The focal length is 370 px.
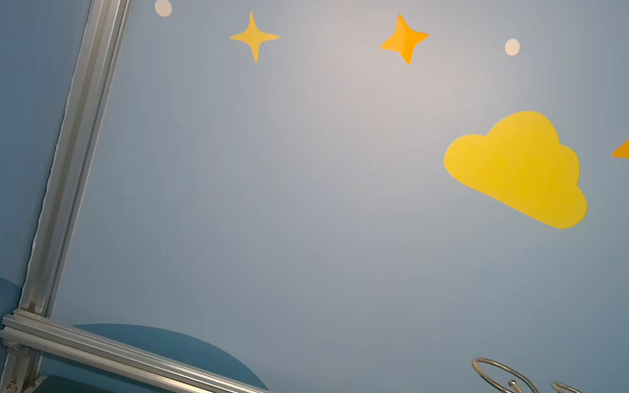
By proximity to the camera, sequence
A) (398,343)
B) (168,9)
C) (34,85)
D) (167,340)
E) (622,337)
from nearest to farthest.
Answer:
(34,85), (168,9), (167,340), (398,343), (622,337)

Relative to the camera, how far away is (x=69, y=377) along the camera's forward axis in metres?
0.526

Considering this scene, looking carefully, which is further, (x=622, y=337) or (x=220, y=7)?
(x=622, y=337)

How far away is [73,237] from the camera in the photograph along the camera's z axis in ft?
1.701

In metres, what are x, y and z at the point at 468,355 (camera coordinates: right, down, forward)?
(0.259, 0.253, 0.604)

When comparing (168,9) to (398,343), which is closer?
(168,9)

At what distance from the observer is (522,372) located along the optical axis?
2.033ft

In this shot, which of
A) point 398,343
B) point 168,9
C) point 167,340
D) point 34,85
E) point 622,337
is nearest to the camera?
point 34,85

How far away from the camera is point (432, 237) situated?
570mm

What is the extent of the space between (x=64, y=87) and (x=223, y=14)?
0.214m

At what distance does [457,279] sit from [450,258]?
0.037 meters

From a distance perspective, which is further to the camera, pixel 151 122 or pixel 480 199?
pixel 480 199

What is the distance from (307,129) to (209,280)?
0.819 ft

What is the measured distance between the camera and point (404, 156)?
21.65 inches

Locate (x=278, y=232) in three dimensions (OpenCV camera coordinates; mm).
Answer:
(-54, 54, 544)

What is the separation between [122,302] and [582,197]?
2.356 feet

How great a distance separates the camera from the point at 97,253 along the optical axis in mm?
523

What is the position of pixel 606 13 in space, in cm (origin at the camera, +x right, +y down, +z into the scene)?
(40.2, -23.0, 55.3)

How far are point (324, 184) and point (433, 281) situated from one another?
22.6 centimetres

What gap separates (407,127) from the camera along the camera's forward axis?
0.545m

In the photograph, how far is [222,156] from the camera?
0.525 metres

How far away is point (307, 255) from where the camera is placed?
0.553 metres

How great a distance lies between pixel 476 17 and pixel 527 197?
0.253 m
